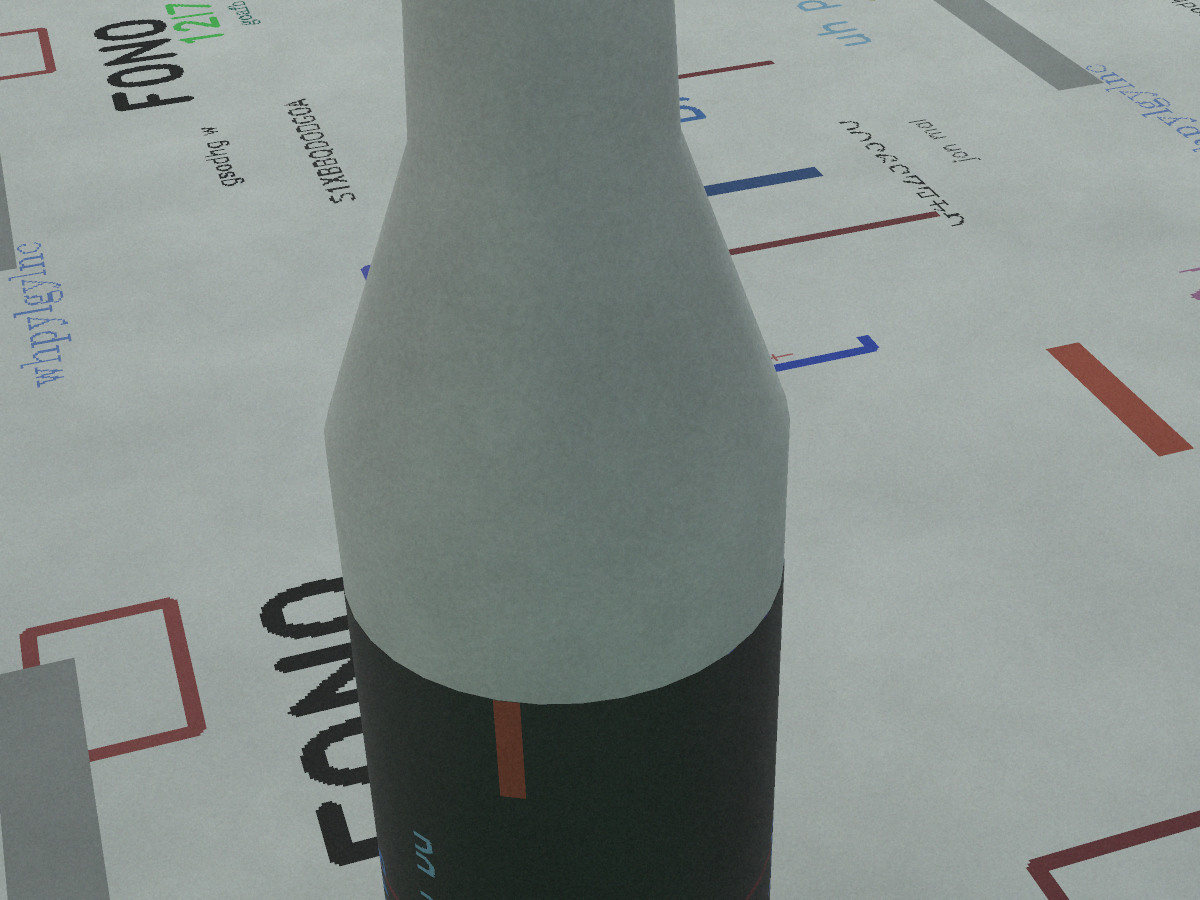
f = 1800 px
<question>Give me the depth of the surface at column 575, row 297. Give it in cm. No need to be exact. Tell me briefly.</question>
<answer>Close to 20 cm.</answer>
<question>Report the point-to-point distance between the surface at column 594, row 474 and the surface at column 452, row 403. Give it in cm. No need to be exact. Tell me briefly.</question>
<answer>Around 2 cm, point to point.</answer>
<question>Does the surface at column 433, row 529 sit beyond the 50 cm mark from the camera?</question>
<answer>nope</answer>
